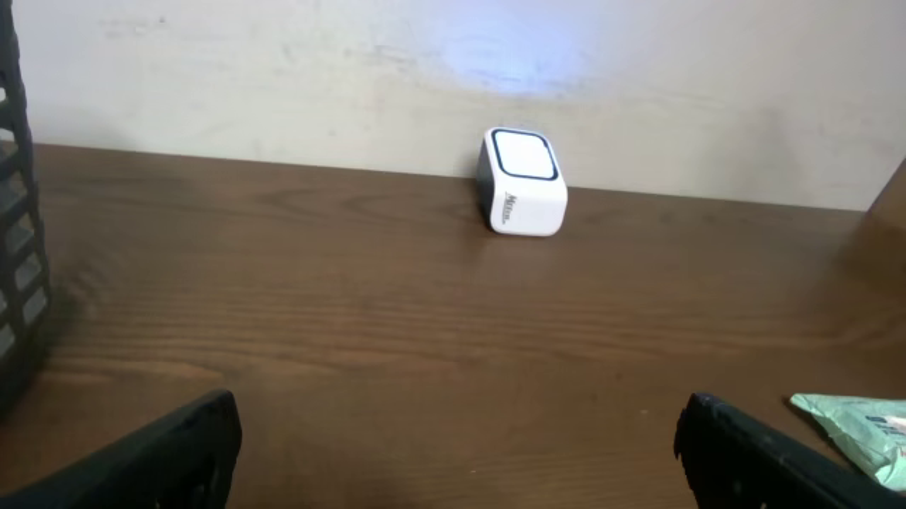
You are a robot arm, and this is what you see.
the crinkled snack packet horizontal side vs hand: Right.
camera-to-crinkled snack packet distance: 0.329 m.
